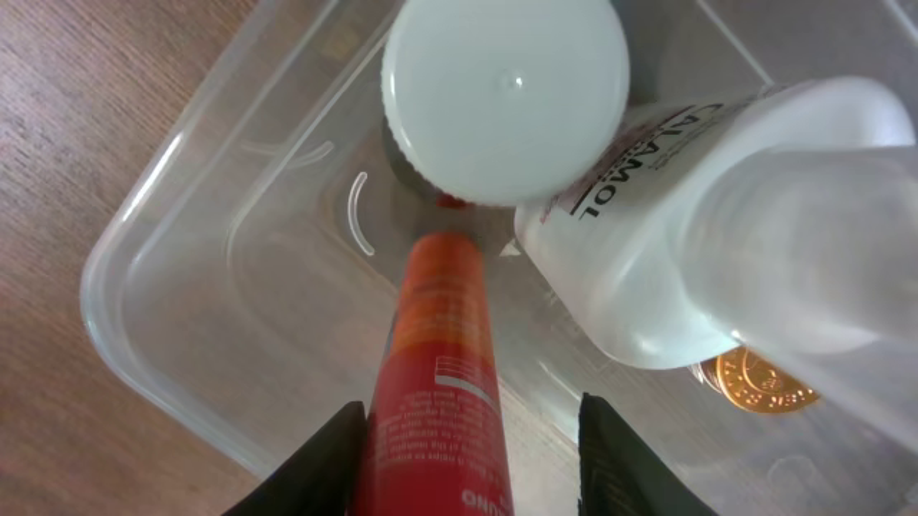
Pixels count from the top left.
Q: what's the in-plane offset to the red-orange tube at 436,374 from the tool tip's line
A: 0.3 centimeters to the left, then 1.3 centimeters up
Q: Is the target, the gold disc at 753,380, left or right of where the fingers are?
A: right
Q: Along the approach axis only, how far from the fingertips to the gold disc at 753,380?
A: about 3.6 centimeters
